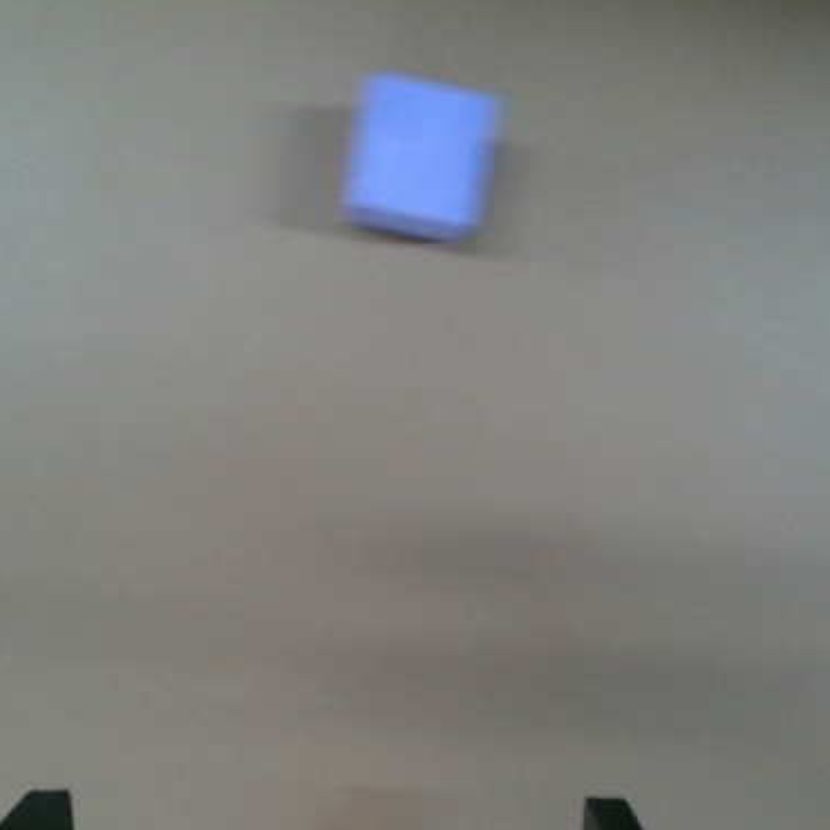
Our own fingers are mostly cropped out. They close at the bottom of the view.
need to line the fingers up with the blue block at 423,135, which way, left or right?
Right.

What's the forward offset of the blue block at 423,135 from the fingertips along the tool axis in millimeters?
Around 266 millimetres.

